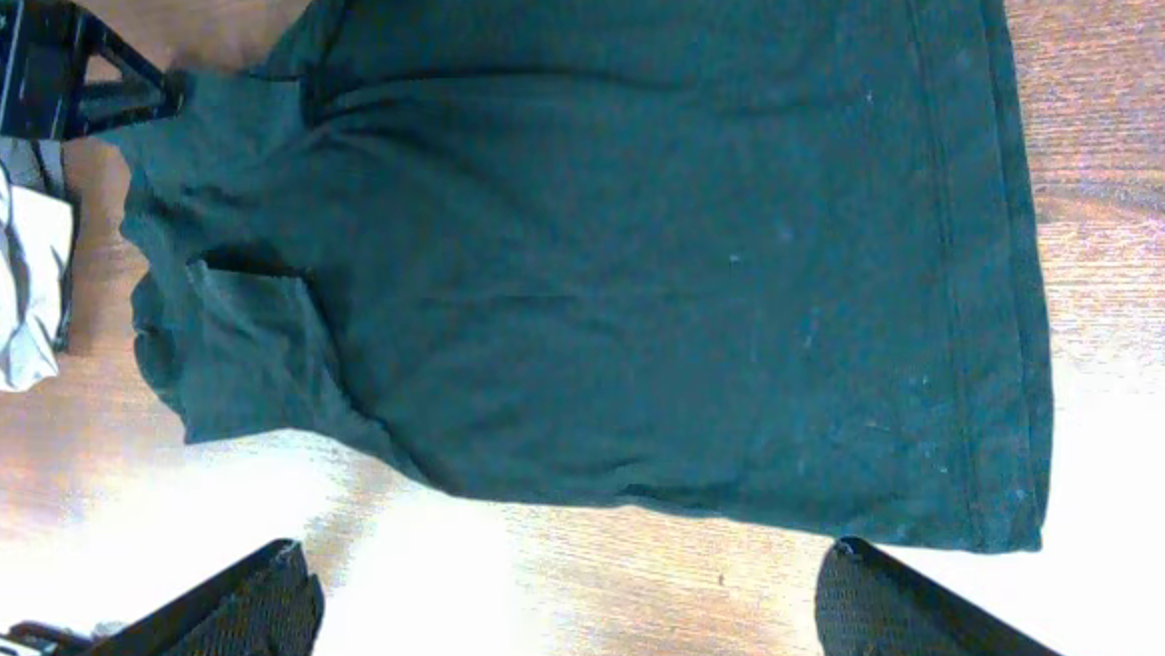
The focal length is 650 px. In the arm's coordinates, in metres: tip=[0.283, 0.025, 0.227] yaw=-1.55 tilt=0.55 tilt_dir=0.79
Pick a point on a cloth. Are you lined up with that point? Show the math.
Cloth: at (584, 237)
Going straight down, the gripper lands at: (756, 389)
Gap right in the picture ≈ -0.089 m
Gap up in the picture ≈ 0.076 m
Picture right, in the arm's axes = (cos(yaw), sin(yaw)) = (cos(-1.55), sin(-1.55)) = (0.021, -1.000)
Picture up, in the arm's axes = (-sin(yaw), cos(yaw)) = (1.000, 0.021)
Move = gap right × picture right + gap up × picture up = -0.089 × (0.021, -1.000) + 0.076 × (1.000, 0.021) = (0.074, 0.091) m
New position = tip + move = (0.283, 0.025) + (0.074, 0.091) = (0.357, 0.116) m
Distance to move = √(0.074² + 0.091²) = 0.117 m
Lined up (within 0.02 m)? 0.117 ≥ 0.02, so no
